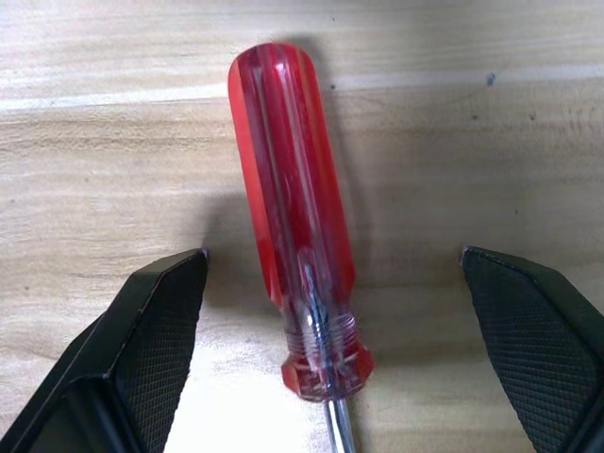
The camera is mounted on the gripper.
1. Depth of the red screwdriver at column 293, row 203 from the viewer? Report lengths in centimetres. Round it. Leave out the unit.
9
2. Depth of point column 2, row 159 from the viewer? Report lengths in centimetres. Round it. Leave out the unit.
11
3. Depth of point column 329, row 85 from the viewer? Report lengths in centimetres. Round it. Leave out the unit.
11
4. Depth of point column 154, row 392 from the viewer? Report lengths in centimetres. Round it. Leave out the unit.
7
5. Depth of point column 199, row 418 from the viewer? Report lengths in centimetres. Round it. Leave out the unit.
11
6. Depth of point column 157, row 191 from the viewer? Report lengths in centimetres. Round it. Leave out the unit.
11
